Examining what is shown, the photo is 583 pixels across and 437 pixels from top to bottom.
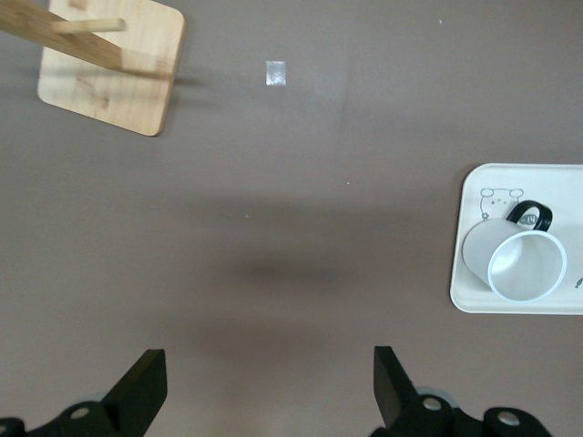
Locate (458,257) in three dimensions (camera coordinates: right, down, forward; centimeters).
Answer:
(23.7, 5.0, 50.6)

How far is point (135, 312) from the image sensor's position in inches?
20.88

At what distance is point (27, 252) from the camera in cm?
51.0

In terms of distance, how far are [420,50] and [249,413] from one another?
59.2cm

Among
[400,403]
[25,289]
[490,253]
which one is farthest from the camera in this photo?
[25,289]

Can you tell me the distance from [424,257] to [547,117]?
0.243 meters

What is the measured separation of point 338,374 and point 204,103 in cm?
44.7

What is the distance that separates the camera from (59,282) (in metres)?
0.521

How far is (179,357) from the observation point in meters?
0.547

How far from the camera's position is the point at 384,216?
496 millimetres

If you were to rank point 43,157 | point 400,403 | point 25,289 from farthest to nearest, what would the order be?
point 25,289 → point 43,157 → point 400,403

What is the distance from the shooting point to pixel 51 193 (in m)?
0.490

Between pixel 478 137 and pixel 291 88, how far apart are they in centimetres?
25.9

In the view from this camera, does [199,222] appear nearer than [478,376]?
Yes

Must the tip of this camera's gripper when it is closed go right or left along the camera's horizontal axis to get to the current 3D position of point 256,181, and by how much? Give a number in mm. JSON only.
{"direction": "left", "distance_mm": 42}

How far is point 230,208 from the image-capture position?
49.4 centimetres

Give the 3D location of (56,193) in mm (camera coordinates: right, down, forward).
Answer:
(-333, -41, 490)

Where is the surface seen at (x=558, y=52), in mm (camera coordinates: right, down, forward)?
(336, -217, 445)

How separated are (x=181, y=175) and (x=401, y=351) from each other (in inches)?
16.49

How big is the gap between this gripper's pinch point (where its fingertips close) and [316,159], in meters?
0.349

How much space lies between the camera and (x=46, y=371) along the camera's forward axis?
21.84 inches

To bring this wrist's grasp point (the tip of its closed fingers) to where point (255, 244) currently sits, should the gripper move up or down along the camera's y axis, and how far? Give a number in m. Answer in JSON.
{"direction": "up", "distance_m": 0.031}

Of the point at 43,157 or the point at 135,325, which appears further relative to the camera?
the point at 135,325

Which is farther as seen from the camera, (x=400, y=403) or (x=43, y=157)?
(x=43, y=157)

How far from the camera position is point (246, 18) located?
0.439 m

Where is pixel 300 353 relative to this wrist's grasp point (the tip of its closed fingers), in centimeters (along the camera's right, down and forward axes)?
(1.9, 14.0, 38.0)

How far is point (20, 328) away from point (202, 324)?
0.924 feet
